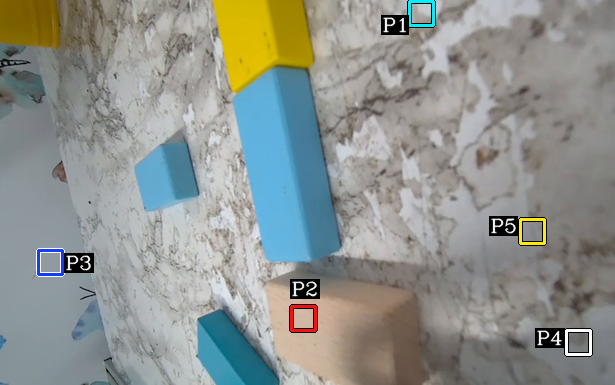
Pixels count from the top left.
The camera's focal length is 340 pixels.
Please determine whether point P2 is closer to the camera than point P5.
no
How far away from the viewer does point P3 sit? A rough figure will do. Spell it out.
sixty-one centimetres
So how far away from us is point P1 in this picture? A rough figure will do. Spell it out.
eight centimetres
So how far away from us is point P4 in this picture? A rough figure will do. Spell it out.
six centimetres
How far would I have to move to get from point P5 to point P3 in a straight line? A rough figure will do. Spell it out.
seventy-two centimetres
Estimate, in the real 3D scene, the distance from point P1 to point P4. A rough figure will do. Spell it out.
eight centimetres
